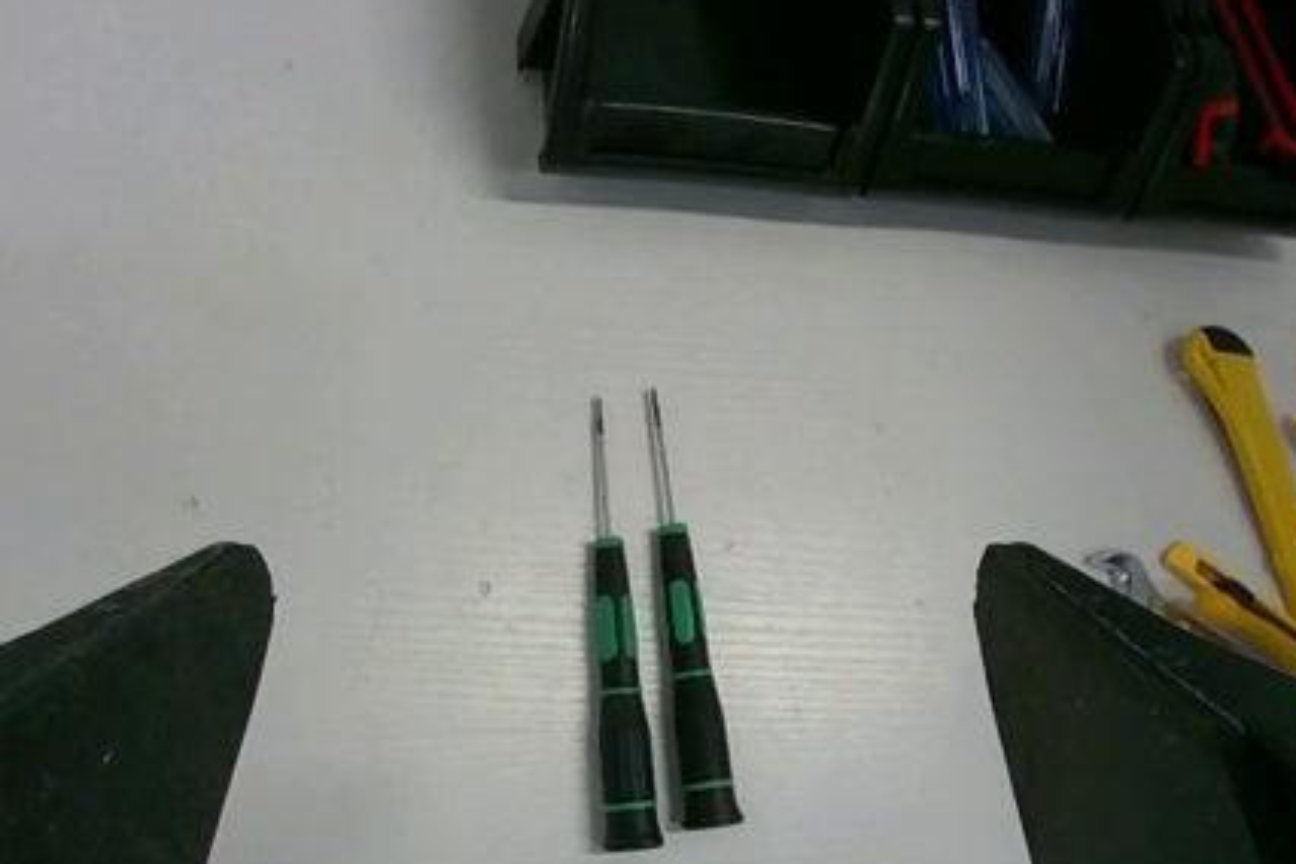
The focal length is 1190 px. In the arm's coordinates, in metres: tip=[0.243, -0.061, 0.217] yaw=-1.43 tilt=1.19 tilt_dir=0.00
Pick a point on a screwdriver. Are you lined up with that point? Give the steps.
Screwdriver: at (679, 603)
Going straight down, the gripper lands at: (400, 696)
Gap right in the picture ≈ 0.087 m
Gap up in the picture ≈ 0.031 m
Picture right, in the arm's axes = (cos(yaw), sin(yaw)) = (cos(-1.43), sin(-1.43)) = (0.140, -0.990)
Picture up, in the arm's axes = (-sin(yaw), cos(yaw)) = (0.990, 0.140)
Move = gap right × picture right + gap up × picture up = 0.087 × (0.140, -0.990) + 0.031 × (0.990, 0.140) = (0.043, -0.082) m
Target = tip + move = (0.243, -0.061) + (0.043, -0.082) = (0.286, -0.143) m
Distance to move = √(0.043² + (-0.082)²) = 0.093 m
Lined up (within 0.02 m)? 0.093 ≥ 0.02, so no
